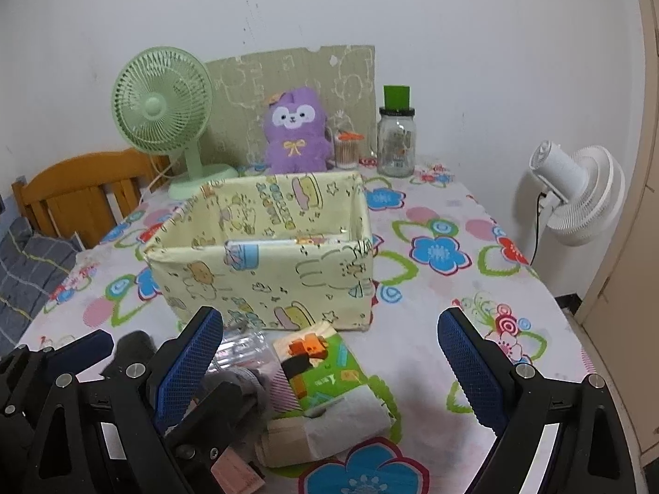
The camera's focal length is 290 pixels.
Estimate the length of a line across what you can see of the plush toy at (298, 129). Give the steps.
Real size ≈ 12.9 cm
Edges: (264, 131), (325, 128)
Size in pixels = √((325 − 264)² + (131 − 128)²) = 61 px
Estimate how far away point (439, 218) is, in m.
0.420
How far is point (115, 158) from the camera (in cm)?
64.3
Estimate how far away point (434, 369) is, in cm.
20.8
